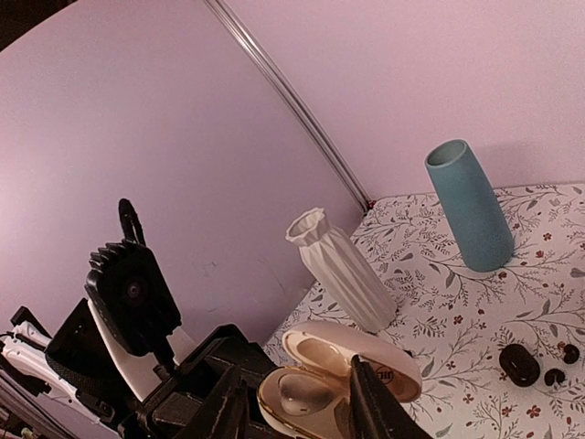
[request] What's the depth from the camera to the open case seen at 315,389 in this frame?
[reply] 9.7 cm
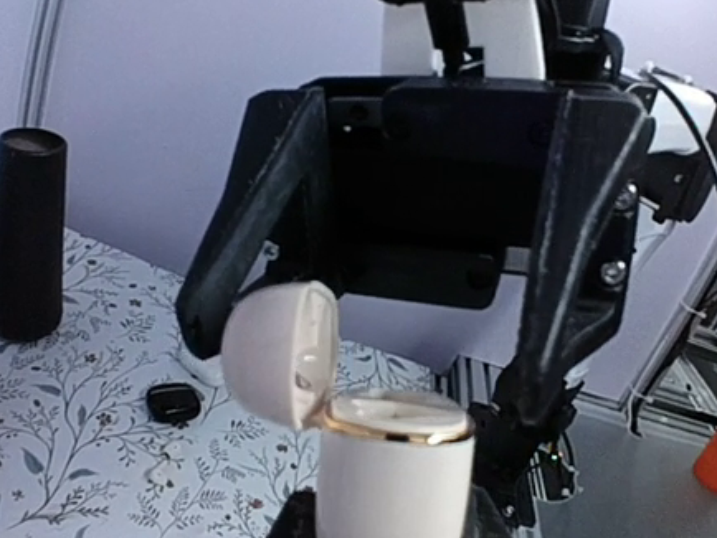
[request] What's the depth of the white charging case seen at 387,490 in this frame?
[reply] 6.8 cm
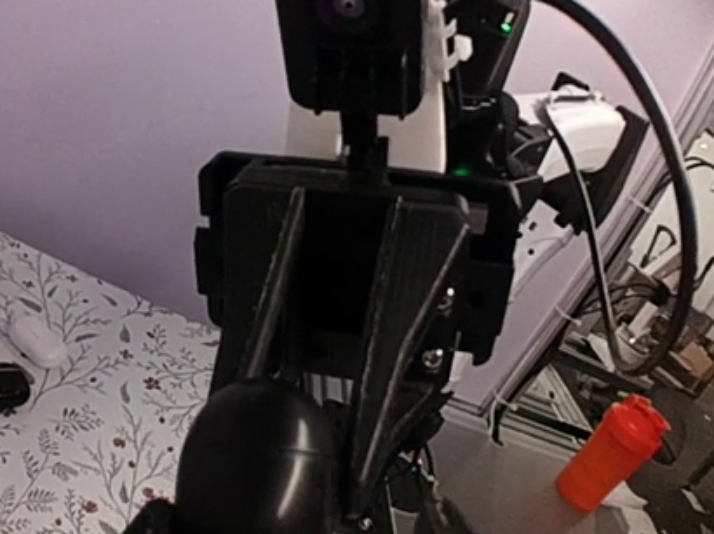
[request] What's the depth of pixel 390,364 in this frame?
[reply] 12.7 cm
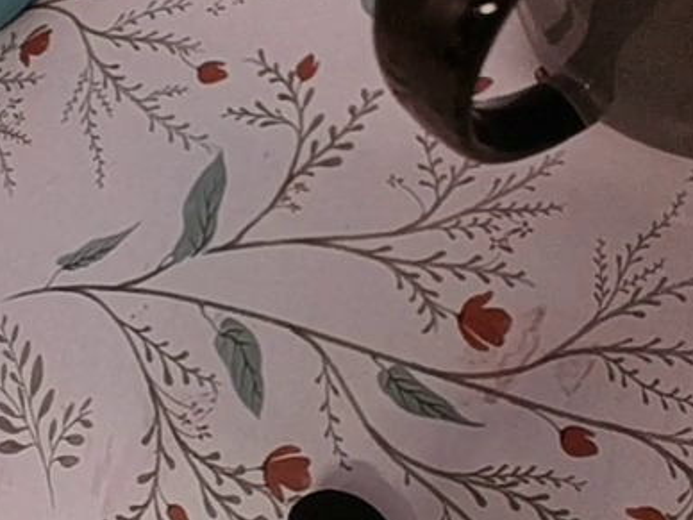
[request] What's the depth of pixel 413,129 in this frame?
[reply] 13.7 cm
